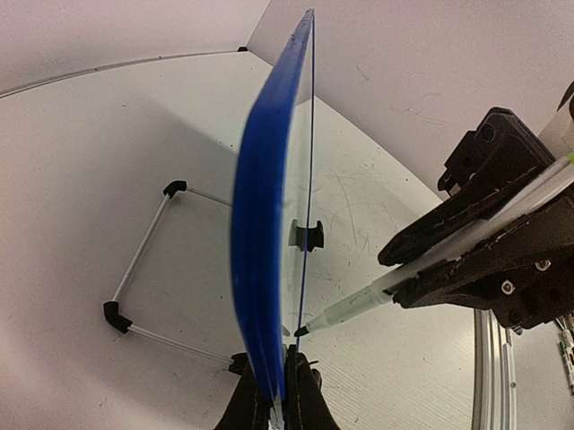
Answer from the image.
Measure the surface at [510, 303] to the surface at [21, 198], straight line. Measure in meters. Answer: 0.358 m.
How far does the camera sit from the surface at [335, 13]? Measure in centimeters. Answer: 63.0 cm.
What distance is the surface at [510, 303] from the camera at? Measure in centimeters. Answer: 11.4 cm.
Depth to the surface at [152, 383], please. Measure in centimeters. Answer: 17.4 cm.
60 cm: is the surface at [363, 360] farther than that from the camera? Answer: No.
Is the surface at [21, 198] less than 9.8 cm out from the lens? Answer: No.
